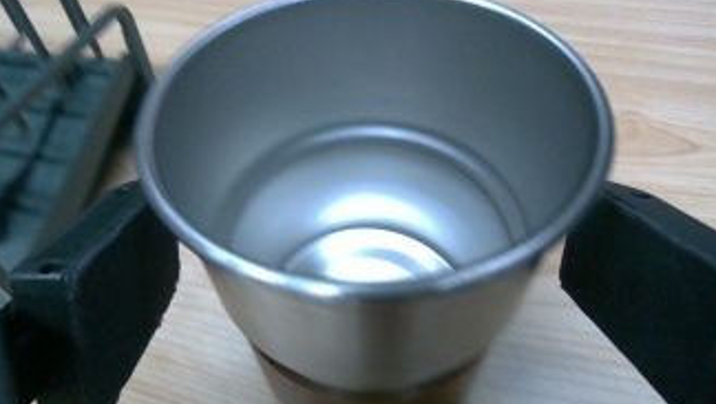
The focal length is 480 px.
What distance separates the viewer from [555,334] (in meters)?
0.142

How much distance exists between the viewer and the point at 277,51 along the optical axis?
0.096 m

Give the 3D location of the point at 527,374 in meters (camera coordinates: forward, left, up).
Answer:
(0.135, -0.045, -0.046)

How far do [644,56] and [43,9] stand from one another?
1.102 feet

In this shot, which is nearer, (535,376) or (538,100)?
(538,100)

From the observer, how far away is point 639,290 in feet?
0.250

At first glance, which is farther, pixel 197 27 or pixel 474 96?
pixel 197 27

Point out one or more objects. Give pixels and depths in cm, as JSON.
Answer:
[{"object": "steel cup", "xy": [374, 190], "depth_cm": 12.2}]

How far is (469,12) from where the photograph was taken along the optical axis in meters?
0.101

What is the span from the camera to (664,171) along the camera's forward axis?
18.0cm

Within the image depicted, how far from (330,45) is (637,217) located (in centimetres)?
6.6

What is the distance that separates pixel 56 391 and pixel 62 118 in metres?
0.127

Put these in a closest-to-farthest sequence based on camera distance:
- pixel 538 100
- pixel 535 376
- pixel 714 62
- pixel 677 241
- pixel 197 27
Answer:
pixel 677 241, pixel 538 100, pixel 535 376, pixel 714 62, pixel 197 27

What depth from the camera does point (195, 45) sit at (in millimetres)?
84

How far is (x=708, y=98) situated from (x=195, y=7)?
0.260 meters

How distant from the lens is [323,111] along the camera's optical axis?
0.355ft

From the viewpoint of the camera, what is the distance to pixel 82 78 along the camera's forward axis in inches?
6.47

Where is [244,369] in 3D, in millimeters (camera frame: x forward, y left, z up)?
(136, 33, -48)
